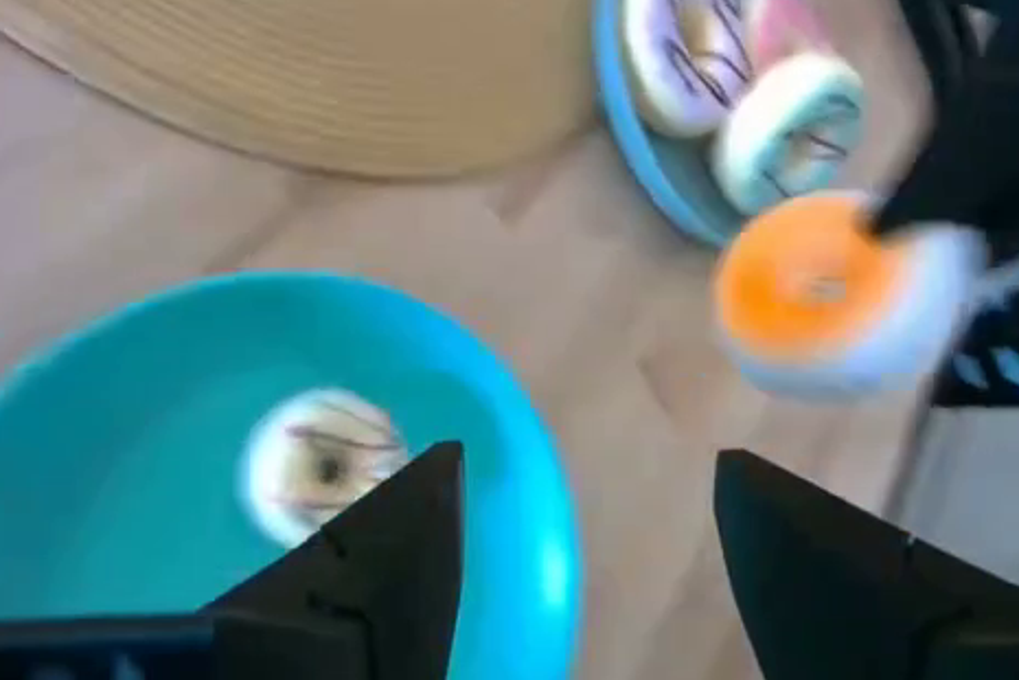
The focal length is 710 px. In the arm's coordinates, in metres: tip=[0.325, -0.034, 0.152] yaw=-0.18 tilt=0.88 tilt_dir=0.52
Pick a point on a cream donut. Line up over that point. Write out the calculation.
Cream donut: pixel (323, 461)
Spot straight below the gripper: (278, 475)
Gap right in the image ≈ 0.014 m
Gap up in the image ≈ 0.003 m
Image right, in the arm's axes = (cos(yaw), sin(yaw)) = (cos(-0.18), sin(-0.18)) = (0.984, -0.179)
Image up, in the arm's axes = (-sin(yaw), cos(yaw)) = (0.179, 0.984)
Move = gap right × image right + gap up × image up = 0.014 × (0.984, -0.179) + 0.003 × (0.179, 0.984) = (0.014, 0.000) m
New position = tip + move = (0.325, -0.034) + (0.014, 0.000) = (0.339, -0.034) m
Length of the move = √(0.014² + 0.000²) = 0.014 m
Lined up already (within 0.02 m)? 0.014 < 0.02, so yes
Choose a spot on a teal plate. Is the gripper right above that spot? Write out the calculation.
Teal plate: pixel (90, 426)
Spot straight below the gripper: (278, 475)
Gap right in the image ≈ -0.045 m
Gap up in the image ≈ 0.011 m
Image right, in the arm's axes = (cos(yaw), sin(yaw)) = (cos(-0.18), sin(-0.18)) = (0.984, -0.179)
Image up, in the arm's axes = (-sin(yaw), cos(yaw)) = (0.179, 0.984)
Move = gap right × image right + gap up × image up = -0.045 × (0.984, -0.179) + 0.011 × (0.179, 0.984) = (-0.042, 0.019) m
New position = tip + move = (0.325, -0.034) + (-0.042, 0.019) = (0.283, -0.015) m
Length of the move = √((-0.042)² + 0.019²) = 0.046 m
Lined up (within 0.02 m)? 0.046 ≥ 0.02, so no
